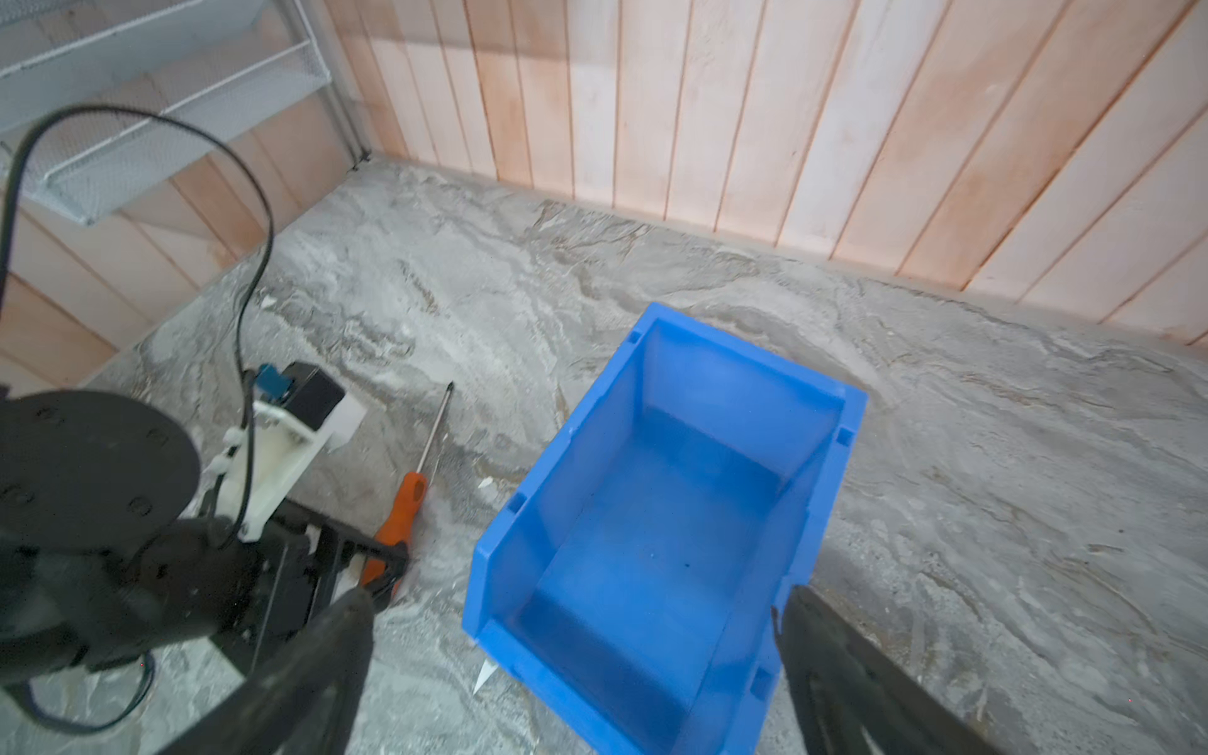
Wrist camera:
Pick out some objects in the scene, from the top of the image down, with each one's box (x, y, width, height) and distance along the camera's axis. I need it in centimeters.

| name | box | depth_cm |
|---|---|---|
| white wire shelf | [23, 40, 307, 185] | 39.6 |
| blue plastic bin | [463, 305, 403, 450] | 31.3 |

